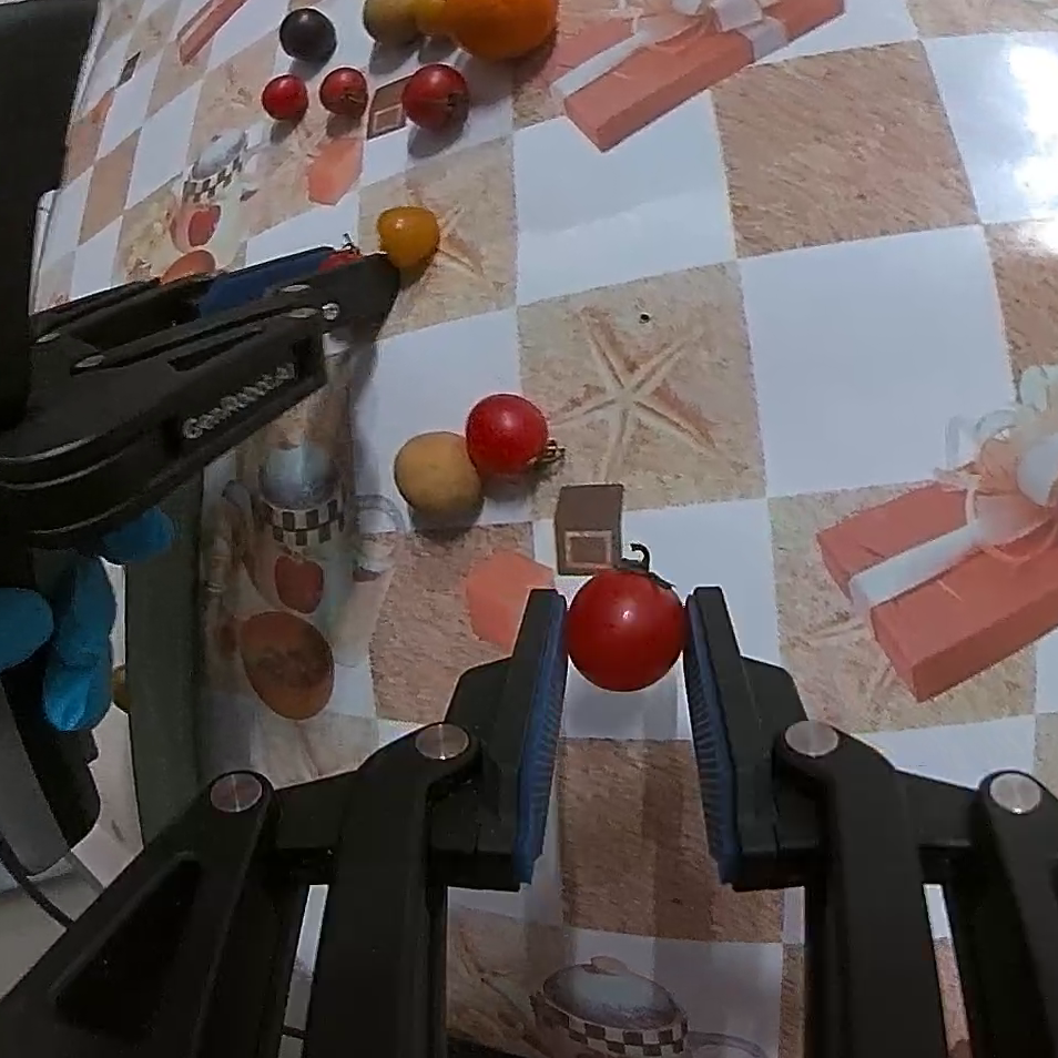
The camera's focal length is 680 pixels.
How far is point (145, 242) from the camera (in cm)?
28.8
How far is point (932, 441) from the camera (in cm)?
15.6
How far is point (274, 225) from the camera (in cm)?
24.7
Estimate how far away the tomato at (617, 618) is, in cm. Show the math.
True span: about 2.1 cm
Opposite edges: (588, 579), (662, 676)
Span in pixels = sqrt((662 - 588)^2 + (676 - 579)^2) = 122 px
Depth = focal length * true span / span in pixels = 680 * 2.1 / 122 = 11.7 cm
